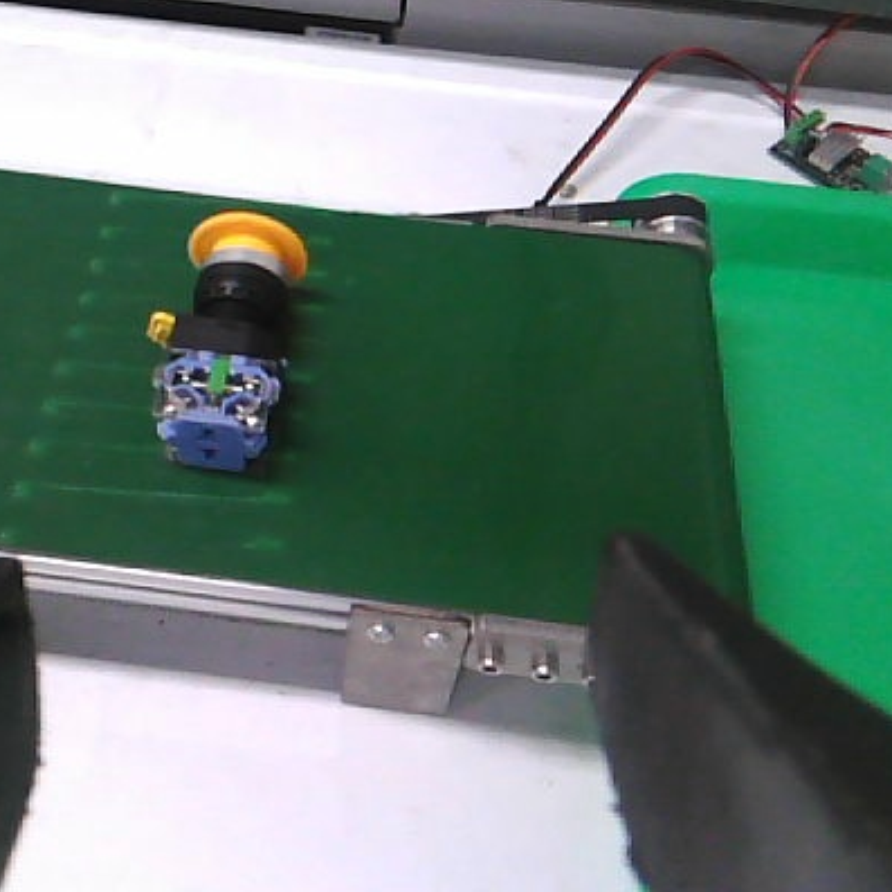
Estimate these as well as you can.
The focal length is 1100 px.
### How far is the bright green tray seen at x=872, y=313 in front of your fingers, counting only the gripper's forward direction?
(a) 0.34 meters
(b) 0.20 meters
a

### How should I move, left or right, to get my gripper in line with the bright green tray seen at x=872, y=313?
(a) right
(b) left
a

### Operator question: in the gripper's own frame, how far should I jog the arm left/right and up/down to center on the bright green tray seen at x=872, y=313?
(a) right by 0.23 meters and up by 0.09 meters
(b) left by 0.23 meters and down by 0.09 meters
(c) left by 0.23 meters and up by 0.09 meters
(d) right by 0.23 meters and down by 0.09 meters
d

